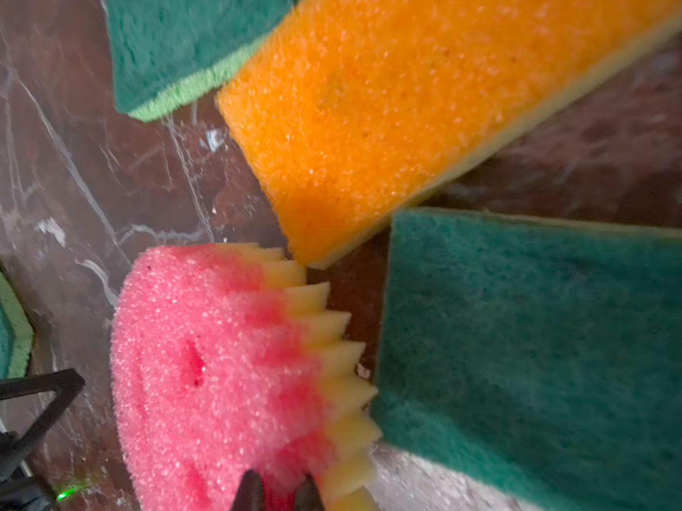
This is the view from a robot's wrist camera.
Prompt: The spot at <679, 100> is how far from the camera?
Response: 113 millimetres.

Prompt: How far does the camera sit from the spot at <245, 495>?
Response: 78 millimetres.

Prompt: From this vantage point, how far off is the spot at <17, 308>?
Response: 305 millimetres.

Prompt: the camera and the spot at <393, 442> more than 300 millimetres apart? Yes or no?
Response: No.

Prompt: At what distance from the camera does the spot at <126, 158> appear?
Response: 221 millimetres.

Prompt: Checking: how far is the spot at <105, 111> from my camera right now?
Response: 229 millimetres.

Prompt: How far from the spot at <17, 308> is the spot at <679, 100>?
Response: 432 millimetres.

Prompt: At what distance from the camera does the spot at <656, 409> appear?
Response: 98 millimetres.

